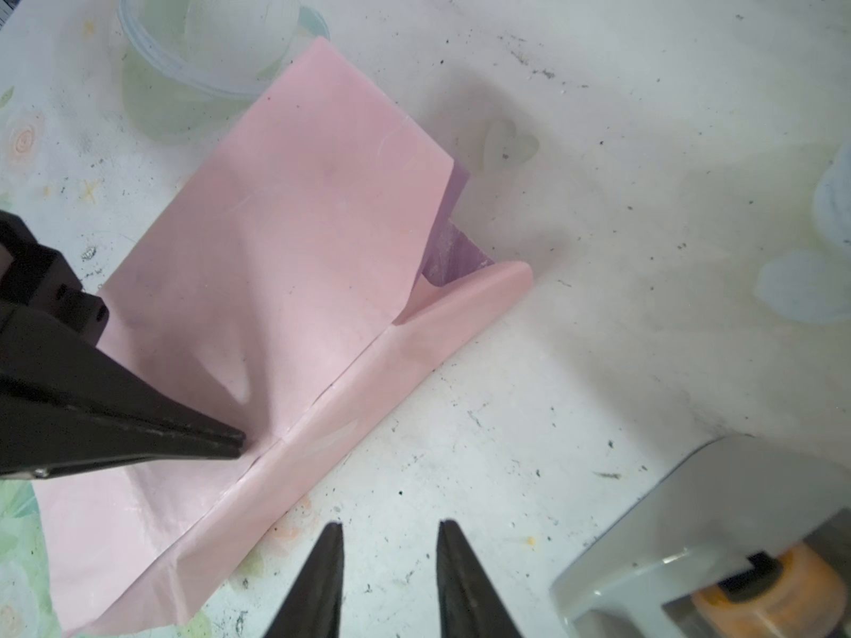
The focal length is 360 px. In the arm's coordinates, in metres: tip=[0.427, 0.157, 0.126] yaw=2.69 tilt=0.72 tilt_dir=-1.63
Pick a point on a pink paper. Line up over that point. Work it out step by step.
Pink paper: at (281, 317)
Where the gripper would land: (451, 472)
Gap right in the image ~ -0.060 m
Gap up in the image ~ 0.069 m
Image right, in the arm's axes = (cos(yaw), sin(yaw)) = (cos(2.69), sin(2.69)) = (-0.900, 0.436)
Image up, in the arm's axes = (-sin(yaw), cos(yaw)) = (-0.436, -0.900)
Move = gap right * image right + gap up * image up = -0.060 * (-0.900, 0.436) + 0.069 * (-0.436, -0.900) = (0.024, -0.088) m
New position = tip + move = (0.427, 0.157) + (0.024, -0.088) = (0.451, 0.069) m
Distance to move = sqrt(0.024**2 + (-0.088)**2) = 0.091 m
Lined up to begin with (within 0.02 m)? 0.091 >= 0.02, so no
